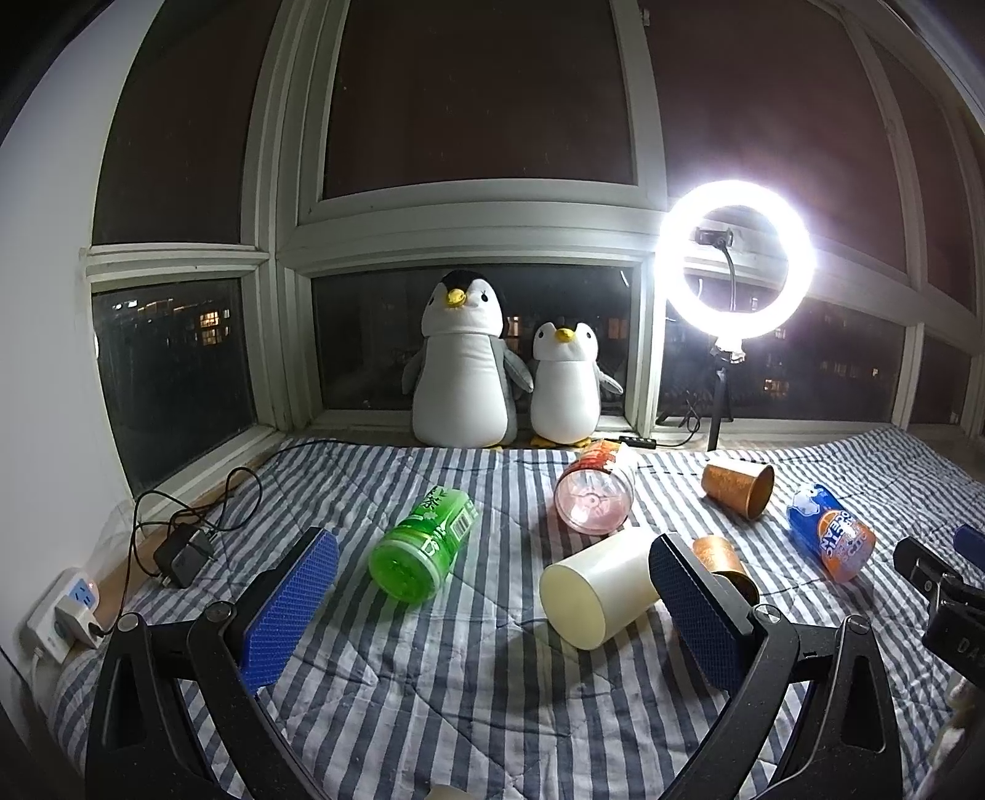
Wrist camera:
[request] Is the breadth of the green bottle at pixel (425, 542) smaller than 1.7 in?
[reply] No.
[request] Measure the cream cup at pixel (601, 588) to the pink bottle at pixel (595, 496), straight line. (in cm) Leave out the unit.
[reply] 15.8
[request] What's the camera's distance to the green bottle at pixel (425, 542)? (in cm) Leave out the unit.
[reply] 30.1
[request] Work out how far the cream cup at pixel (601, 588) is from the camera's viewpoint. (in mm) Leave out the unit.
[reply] 235
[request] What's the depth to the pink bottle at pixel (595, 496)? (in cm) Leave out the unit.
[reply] 38.5
